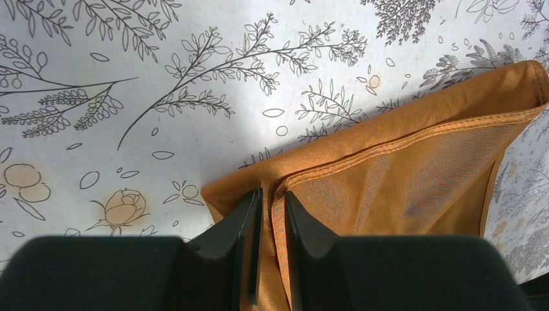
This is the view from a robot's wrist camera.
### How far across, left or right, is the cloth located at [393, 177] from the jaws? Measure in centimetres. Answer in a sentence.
The lateral move that lines the hand up with the cloth located at [393, 177] is 8.2 cm right.

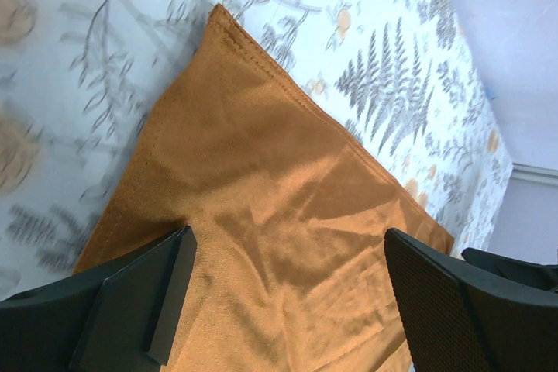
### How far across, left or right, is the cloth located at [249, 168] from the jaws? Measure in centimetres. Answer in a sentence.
The lateral move that lines the hand up with the cloth located at [249, 168] is 1.9 cm left.

